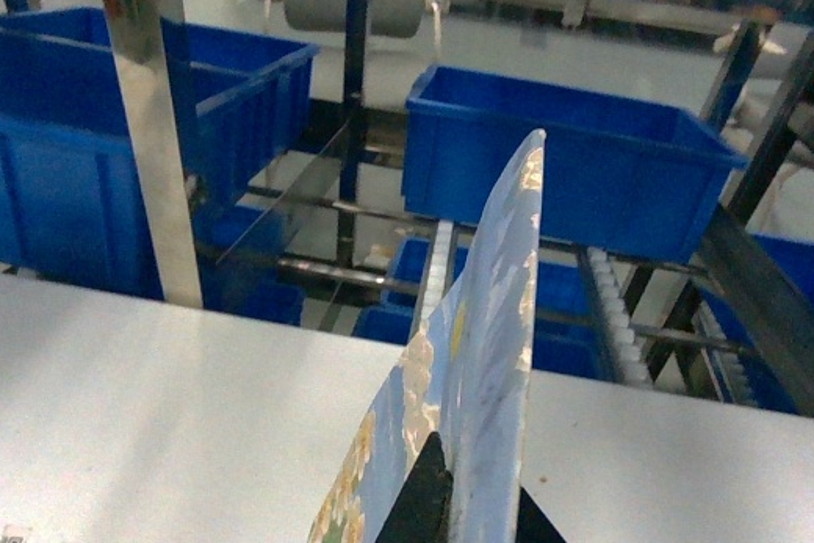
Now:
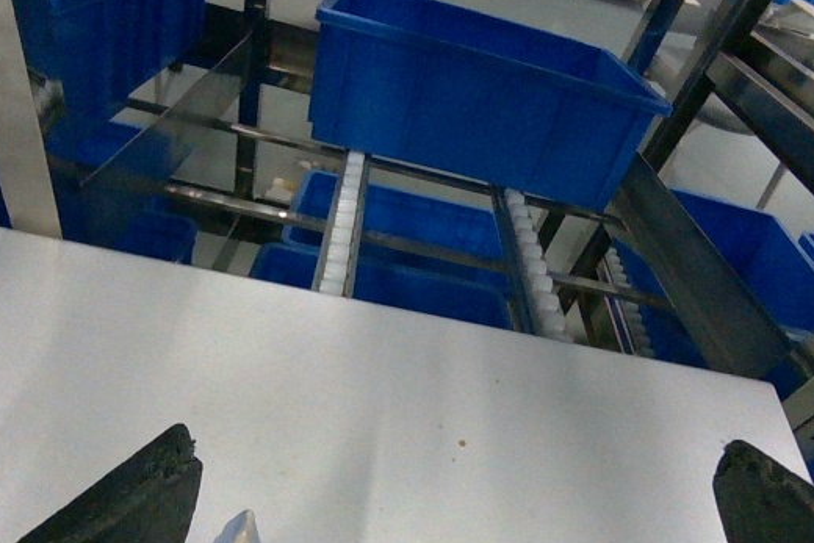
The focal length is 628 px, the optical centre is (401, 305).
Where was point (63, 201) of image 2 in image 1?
[204, 278]
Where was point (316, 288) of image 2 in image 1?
[411, 345]
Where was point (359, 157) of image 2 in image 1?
[448, 225]
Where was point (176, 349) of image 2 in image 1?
[293, 398]
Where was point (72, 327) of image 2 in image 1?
[212, 381]
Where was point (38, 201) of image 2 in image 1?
[186, 279]
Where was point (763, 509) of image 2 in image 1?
on the gripper
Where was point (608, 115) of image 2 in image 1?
[683, 172]
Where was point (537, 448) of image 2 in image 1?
[613, 485]
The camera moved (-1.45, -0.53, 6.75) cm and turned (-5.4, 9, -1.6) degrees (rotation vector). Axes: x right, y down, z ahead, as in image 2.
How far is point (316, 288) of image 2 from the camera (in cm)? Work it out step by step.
Match in image 1: (411, 345)
Lens distortion: small
Without the rotation = (411, 345) rotated by (5.4, -9, 1.6) degrees = (311, 285)
Disparity in x = 311 − 316 = -5 px, too small to triangulate
Depth ≈ 59.6 cm
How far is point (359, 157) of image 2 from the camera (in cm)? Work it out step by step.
Match in image 1: (448, 225)
Lens distortion: small
Without the rotation = (448, 225) rotated by (5.4, -9, 1.6) degrees = (352, 164)
Disparity in x = 352 − 359 = -7 px, too small to triangulate
Depth ≈ 83.2 cm
